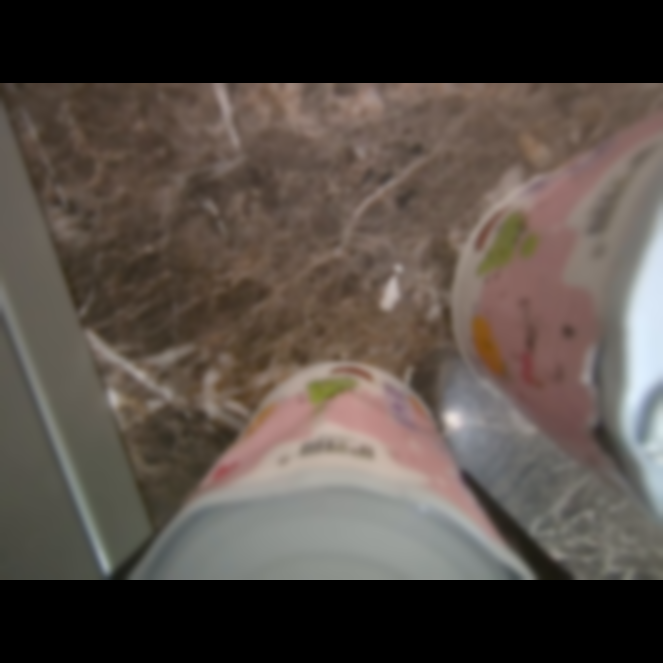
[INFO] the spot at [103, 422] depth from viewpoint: 10.7 cm
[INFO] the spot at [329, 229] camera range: 9.4 cm
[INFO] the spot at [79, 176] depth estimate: 9.8 cm
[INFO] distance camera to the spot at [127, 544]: 10.7 cm
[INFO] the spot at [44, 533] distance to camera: 8.6 cm
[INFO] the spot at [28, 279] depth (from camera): 9.4 cm
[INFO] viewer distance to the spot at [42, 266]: 9.8 cm
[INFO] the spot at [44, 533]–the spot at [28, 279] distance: 7.4 cm
